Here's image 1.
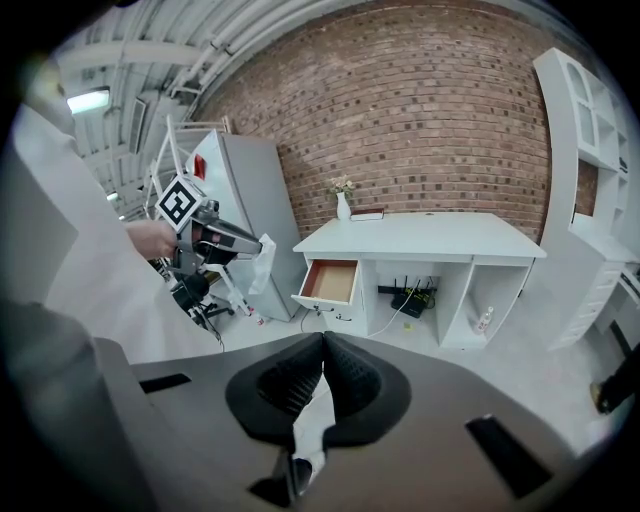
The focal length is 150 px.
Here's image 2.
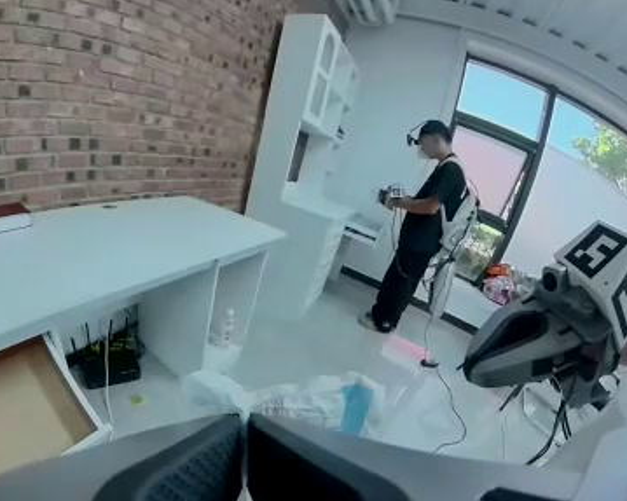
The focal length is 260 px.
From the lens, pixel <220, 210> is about 126 cm away.
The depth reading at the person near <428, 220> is 190 cm.
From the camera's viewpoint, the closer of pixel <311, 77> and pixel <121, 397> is pixel <121, 397>.
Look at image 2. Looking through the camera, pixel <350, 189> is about 311 cm away.
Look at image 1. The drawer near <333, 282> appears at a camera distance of 94 cm.
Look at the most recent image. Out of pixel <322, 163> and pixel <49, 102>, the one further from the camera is pixel <322, 163>.
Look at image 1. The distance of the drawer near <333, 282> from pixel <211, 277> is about 191 cm.
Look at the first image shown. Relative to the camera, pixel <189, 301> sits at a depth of 123 cm.
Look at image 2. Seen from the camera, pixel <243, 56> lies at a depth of 149 cm.
